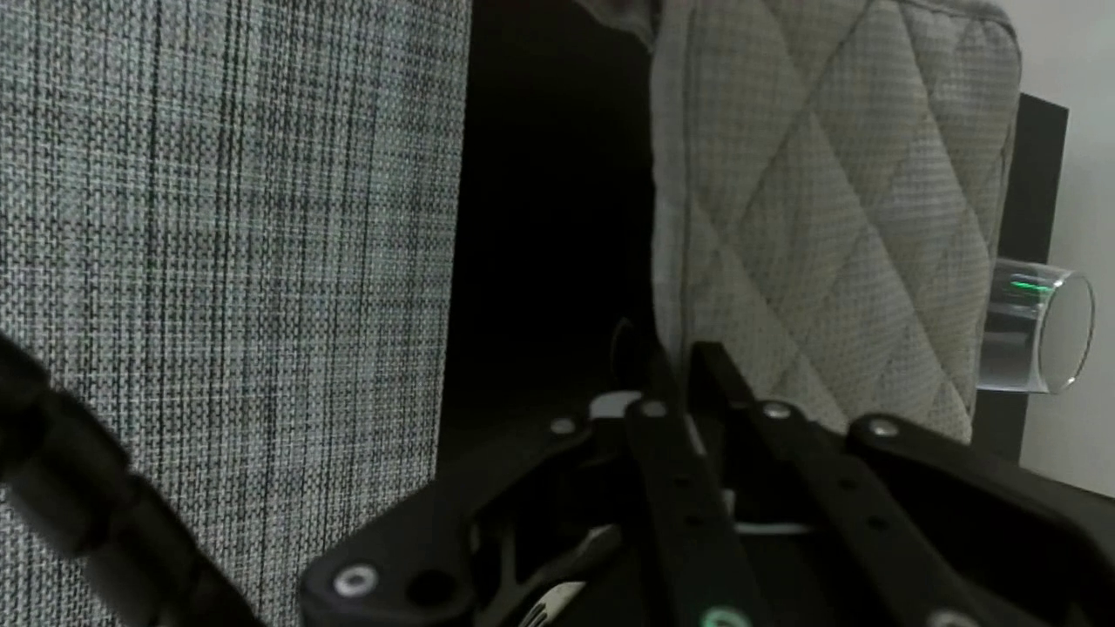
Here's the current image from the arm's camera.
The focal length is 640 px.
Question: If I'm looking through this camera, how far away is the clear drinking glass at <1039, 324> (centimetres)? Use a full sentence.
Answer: Measured from the camera, the clear drinking glass at <1039, 324> is 36.2 centimeters away.

